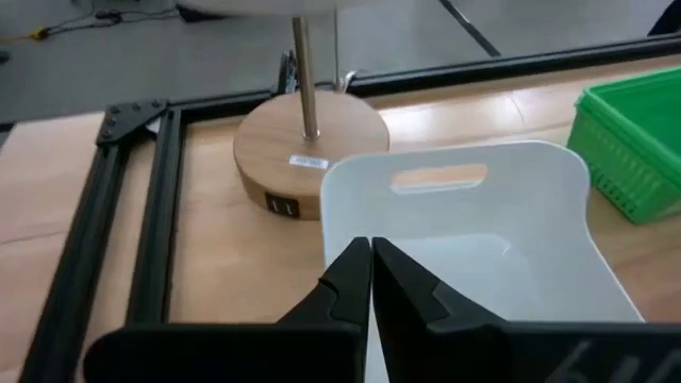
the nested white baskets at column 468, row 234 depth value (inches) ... 10.4
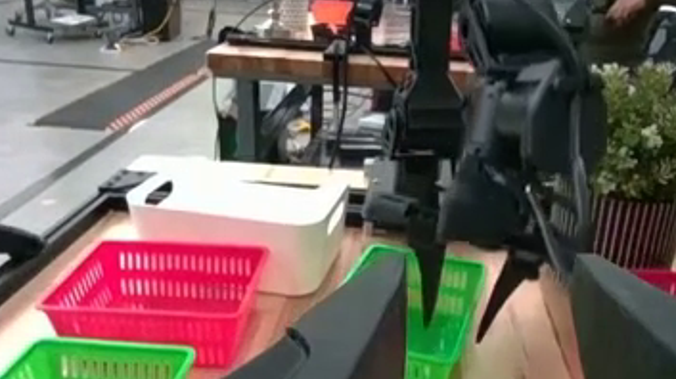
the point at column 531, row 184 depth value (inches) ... 16.5
